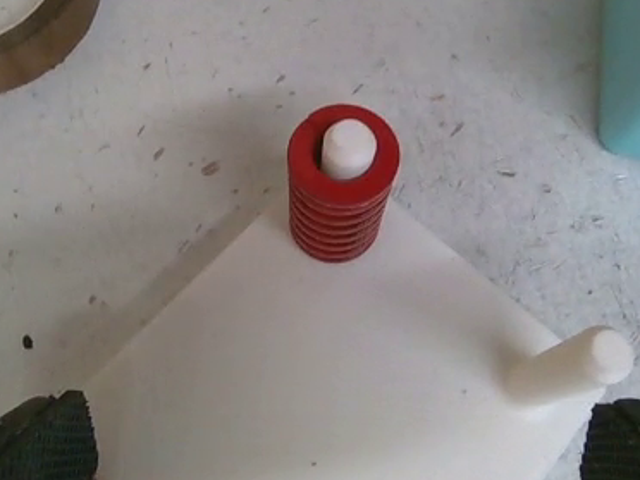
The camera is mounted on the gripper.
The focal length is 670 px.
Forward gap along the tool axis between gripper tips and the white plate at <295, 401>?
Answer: 9.2 cm
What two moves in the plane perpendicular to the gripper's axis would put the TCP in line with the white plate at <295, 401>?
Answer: left by 1.6 cm, down by 7.6 cm
